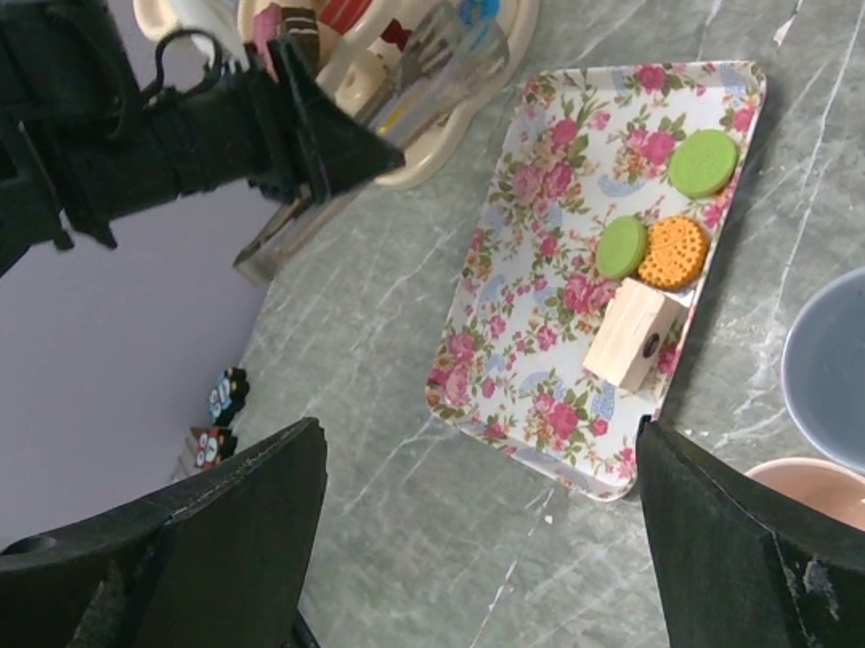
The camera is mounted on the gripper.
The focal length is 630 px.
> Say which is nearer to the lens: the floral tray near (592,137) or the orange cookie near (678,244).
orange cookie
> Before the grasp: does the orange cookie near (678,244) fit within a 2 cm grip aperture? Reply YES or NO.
NO
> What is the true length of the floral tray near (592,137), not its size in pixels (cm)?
29.7
